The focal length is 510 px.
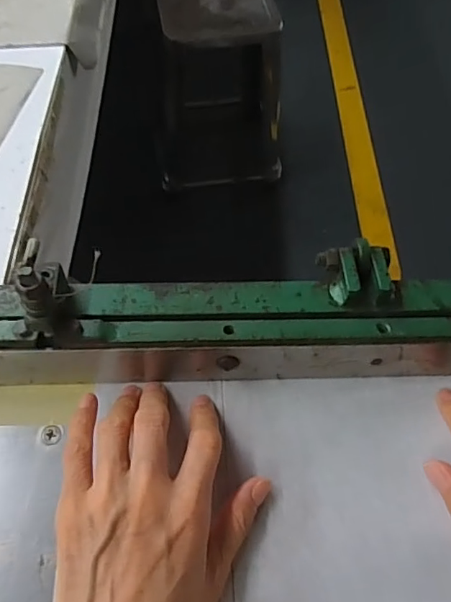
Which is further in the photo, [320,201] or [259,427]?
[320,201]

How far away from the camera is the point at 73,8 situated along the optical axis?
76.5cm

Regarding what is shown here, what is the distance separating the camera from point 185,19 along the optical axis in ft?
4.250

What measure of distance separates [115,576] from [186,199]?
4.756ft

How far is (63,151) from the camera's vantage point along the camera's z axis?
2.262 ft

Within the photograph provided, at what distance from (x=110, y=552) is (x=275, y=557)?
9.4cm

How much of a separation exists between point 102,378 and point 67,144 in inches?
19.27

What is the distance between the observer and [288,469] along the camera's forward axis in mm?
294

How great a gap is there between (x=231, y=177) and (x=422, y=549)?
143.3cm

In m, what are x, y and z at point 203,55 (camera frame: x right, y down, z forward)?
(-0.059, -0.668, 1.439)

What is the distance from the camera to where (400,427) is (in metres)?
0.307

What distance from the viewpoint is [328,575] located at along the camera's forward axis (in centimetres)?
26.4

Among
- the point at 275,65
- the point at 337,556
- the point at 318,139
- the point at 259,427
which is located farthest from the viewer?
the point at 318,139

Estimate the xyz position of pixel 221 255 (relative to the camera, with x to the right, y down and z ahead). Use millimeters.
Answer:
(-11, -143, 1666)

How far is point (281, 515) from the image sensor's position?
11.06 inches

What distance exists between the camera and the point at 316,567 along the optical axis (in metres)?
0.266

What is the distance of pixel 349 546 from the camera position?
0.891 ft

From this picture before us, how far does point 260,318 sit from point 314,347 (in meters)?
0.036

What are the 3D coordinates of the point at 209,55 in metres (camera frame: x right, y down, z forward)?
(-0.043, -0.671, 1.449)

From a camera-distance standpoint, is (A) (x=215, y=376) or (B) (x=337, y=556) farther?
(A) (x=215, y=376)

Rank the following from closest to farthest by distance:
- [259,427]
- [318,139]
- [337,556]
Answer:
[337,556] → [259,427] → [318,139]

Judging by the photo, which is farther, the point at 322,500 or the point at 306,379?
the point at 306,379

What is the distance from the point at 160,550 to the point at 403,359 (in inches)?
7.14
